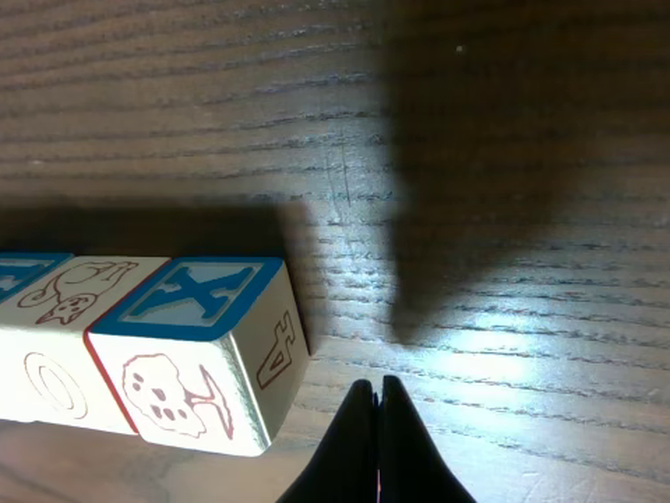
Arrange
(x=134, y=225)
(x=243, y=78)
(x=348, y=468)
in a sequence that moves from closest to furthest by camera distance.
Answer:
1. (x=348, y=468)
2. (x=243, y=78)
3. (x=134, y=225)

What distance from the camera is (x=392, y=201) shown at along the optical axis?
0.087m

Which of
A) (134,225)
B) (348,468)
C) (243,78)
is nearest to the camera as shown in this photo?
(348,468)

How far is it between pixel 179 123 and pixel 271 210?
2.5 centimetres

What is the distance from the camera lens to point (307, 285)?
0.104 meters

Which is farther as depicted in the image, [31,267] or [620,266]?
[31,267]

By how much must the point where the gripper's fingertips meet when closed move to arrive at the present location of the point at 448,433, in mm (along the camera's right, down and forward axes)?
(22, 12, 19)

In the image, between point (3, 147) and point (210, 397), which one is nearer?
point (210, 397)

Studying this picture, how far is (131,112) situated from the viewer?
9.6cm

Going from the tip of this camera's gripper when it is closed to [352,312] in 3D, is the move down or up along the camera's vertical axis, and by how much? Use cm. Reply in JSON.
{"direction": "up", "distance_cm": 2.1}

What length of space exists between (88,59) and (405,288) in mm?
79

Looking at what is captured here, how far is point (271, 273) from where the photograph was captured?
98mm

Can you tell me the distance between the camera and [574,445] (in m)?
0.103

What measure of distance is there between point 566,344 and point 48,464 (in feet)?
0.679

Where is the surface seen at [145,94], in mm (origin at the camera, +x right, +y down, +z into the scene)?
(-38, -31, 93)

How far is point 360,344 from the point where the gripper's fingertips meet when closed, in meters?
0.018

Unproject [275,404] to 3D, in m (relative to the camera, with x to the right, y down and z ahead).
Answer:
(-0.013, 0.033, 0.099)

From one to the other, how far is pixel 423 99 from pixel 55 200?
9.4 centimetres

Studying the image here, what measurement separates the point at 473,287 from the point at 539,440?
0.151ft

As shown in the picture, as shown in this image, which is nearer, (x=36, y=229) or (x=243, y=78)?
(x=243, y=78)

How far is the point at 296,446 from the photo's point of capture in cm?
13.6

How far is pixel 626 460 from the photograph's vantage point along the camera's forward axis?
0.100 m

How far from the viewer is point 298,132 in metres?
0.086

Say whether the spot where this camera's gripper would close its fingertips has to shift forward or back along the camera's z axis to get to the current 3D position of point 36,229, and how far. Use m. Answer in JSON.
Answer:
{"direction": "forward", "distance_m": 0.029}

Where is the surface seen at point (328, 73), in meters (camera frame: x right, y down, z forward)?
(-0.001, -0.031, 0.079)

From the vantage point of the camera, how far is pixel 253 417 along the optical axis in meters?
0.092
